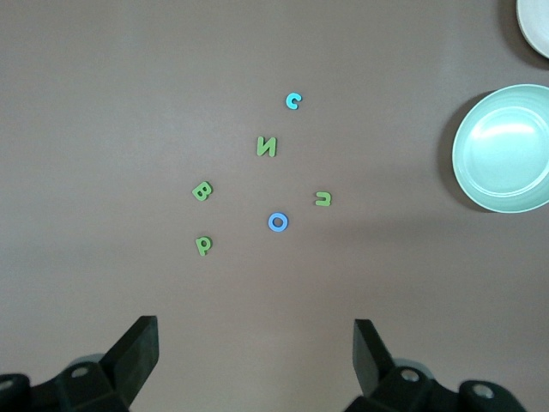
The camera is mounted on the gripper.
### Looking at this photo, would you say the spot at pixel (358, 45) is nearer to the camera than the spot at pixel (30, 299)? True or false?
true

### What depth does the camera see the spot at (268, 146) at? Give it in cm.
I'd say 55.1 centimeters.

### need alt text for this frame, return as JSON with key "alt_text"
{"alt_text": "Overhead view of small green and blue letters scattered on a plain grayish surface, with dishes at the right edge and black gripper fingers at the bottom."}

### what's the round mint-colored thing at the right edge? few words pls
a plate or shallow bowl

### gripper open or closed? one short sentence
The gripper is open, with its two black fingers well apart.

